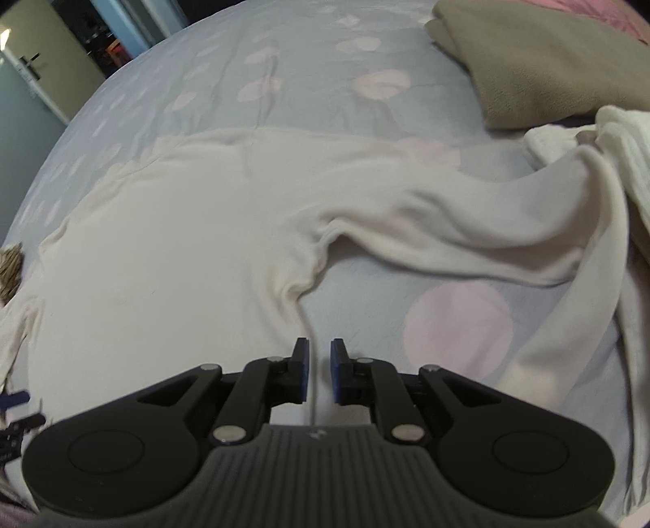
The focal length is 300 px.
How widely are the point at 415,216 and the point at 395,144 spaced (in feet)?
0.325

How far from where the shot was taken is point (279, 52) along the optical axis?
16.74 inches

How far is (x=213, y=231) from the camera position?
0.832ft

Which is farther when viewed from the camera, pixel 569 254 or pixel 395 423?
pixel 569 254

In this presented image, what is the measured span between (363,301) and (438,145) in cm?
15.6

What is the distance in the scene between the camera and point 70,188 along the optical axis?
45.8 centimetres

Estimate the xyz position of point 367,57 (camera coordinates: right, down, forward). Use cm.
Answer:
(6.5, -29.9, 34.1)

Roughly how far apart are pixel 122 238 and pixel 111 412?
312 millimetres

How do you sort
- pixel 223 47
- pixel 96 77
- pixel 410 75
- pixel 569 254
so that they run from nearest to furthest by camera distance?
pixel 569 254
pixel 410 75
pixel 223 47
pixel 96 77

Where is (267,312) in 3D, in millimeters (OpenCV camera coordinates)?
(-36, 27, 205)

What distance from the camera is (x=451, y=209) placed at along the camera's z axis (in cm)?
16.9

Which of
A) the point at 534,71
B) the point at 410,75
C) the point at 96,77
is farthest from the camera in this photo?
the point at 96,77

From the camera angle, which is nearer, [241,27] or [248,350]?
[248,350]

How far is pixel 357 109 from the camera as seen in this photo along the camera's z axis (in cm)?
28.7

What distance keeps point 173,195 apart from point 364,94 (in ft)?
0.792

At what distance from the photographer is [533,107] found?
7.44 inches

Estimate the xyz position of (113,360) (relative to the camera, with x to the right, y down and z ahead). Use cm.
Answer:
(-19.1, 8.0, 22.4)

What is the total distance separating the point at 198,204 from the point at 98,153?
44.2 cm

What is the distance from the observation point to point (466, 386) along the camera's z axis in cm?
7.6

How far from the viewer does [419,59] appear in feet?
1.026

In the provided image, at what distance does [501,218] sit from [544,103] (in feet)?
0.494

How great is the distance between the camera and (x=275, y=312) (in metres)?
0.203

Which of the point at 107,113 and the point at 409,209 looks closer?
the point at 409,209
